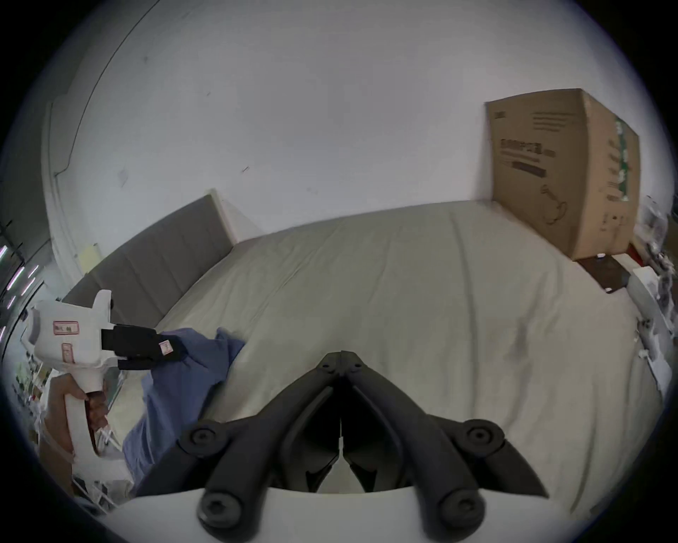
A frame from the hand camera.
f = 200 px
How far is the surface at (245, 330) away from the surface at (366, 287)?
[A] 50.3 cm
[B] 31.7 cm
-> B
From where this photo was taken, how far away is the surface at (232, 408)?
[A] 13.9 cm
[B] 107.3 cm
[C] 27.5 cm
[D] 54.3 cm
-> C
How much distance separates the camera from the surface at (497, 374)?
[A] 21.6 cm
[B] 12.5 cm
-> A
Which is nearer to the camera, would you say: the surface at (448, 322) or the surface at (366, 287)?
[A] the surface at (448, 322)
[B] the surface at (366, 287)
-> A
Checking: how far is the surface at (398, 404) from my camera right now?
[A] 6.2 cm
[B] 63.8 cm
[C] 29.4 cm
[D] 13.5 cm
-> A
